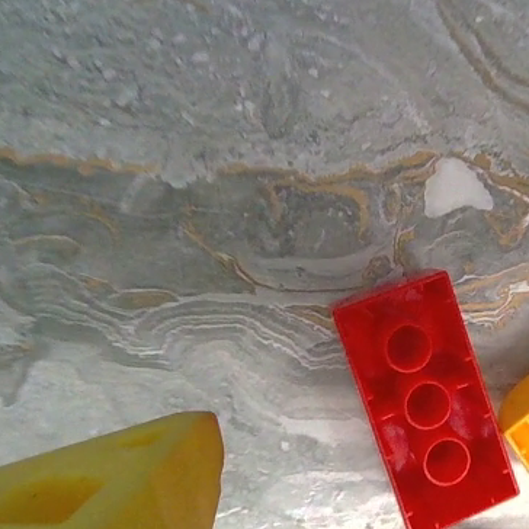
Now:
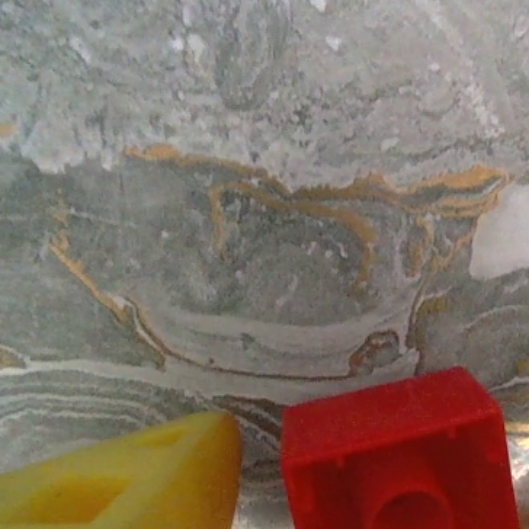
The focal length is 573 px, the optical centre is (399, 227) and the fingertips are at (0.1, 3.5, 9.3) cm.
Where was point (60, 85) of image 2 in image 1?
[179, 139]
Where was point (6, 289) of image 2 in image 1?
[162, 257]
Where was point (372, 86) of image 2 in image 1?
[351, 114]
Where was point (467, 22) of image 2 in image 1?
[399, 70]
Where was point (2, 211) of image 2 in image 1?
[155, 213]
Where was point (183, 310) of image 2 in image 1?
[262, 257]
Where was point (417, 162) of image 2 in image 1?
[383, 153]
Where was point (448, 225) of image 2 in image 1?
[408, 188]
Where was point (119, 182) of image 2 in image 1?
[217, 188]
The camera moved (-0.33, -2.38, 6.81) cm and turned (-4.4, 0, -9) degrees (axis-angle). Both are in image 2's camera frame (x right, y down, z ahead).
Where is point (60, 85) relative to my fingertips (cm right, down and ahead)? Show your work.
Same point in image 1: (179, 139)
Lens distortion: small
Without the rotation = (179, 139) rotated by (4.4, 0, 9) degrees = (195, 59)
Disparity in x = 195 − 60 = 135 px
Pixels from centre = 195 − 399 = -204 px
Depth = (focal length × move right − pixels from centre × move ahead) ÷ disparity = (573 × (-0.33) − (-204) × 6.81) ÷ 135 = (-189.09 − (-1389.24)) ÷ 135 = 1200.15 ÷ 135 = 8.9 cm
Right of the camera = (x − centre x) × depth ÷ focal length = (60 − 399) × 8.9 ÷ 573 = -5.3 cm
Down from the camera = (y − centre y) × depth ÷ focal length = (85 − 227) × 8.9 ÷ 573 = -2.2 cm
From the fingertips = (right, down, depth) − fingertips = (-5.3, -2.2, 8.9) − (0.1, 3.5, 9.3) = (-5.4, -5.7, -0.4) cm
Would closing now pinch that exact spot? no
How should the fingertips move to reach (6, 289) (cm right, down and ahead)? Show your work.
Same point in image 1: (162, 257)
Lens distortion: small
Without the rotation = (162, 257) rotated by (4.4, 0, 9) degrees = (163, 176)
Disparity in x = 163 − 6 = 157 px
Pixels from centre = 163 − 399 = -236 px
Depth = (focal length × move right − pixels from centre × move ahead) ÷ disparity = (573 × (-0.33) − (-236) × 6.81) ÷ 157 = (-189.09 − (-1607.16)) ÷ 157 = 1418.07 ÷ 157 = 9.0 cm
Right of the camera = (x − centre x) × depth ÷ focal length = (6 − 399) × 9.0 ÷ 573 = -6.2 cm
Down from the camera = (y − centre y) × depth ÷ focal length = (289 − 227) × 9.0 ÷ 573 = 1.0 cm
From the fingertips = (right, down, depth) − fingertips = (-6.2, 1.0, 9.0) − (0.1, 3.5, 9.3) = (-6.3, -2.5, -0.3) cm
Would closing now pinch that exact spot? no
